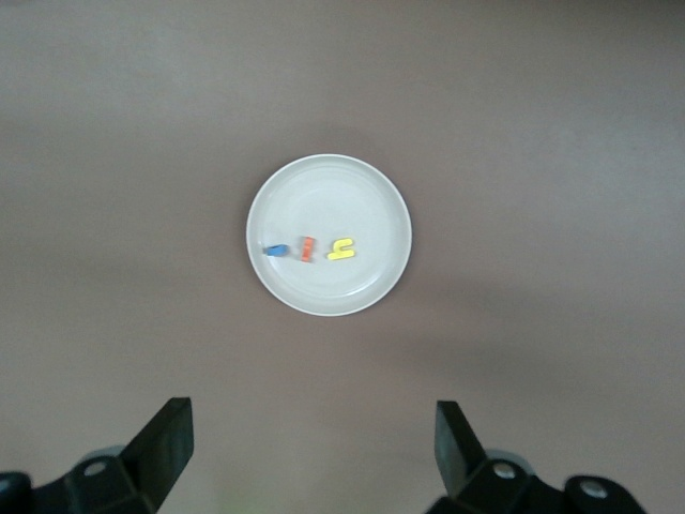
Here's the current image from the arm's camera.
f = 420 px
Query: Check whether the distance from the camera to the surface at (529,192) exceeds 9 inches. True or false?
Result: true
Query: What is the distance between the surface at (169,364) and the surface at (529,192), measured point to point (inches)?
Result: 20.7 inches
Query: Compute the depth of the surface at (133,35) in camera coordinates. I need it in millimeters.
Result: 475 millimeters
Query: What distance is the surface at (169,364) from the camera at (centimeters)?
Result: 56.7 centimeters
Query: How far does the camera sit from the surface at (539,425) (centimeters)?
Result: 58.1 centimeters
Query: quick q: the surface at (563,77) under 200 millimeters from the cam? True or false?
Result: false
